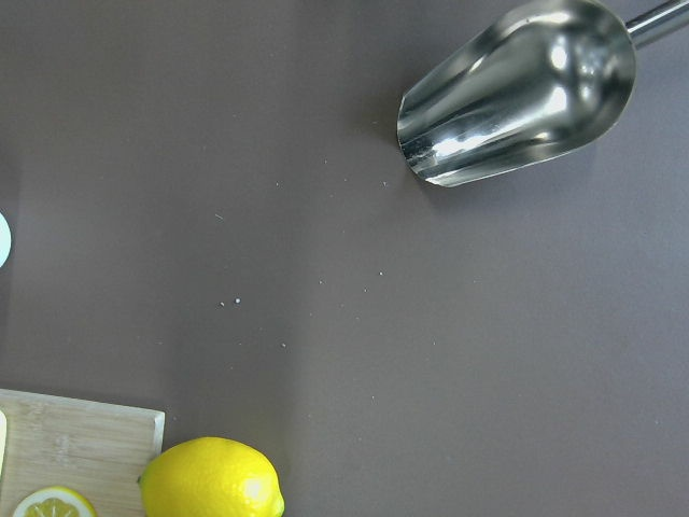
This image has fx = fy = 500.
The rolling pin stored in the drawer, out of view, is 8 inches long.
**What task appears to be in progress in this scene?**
Food preparation, with fruit being sliced

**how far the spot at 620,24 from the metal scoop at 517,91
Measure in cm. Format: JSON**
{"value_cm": 7.1}

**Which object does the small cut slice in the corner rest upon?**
A wooden board

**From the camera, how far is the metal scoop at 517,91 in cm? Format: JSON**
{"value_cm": 32.1}

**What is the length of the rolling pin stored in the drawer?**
8 inches

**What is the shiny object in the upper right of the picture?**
It is a metal scoop with a handle.

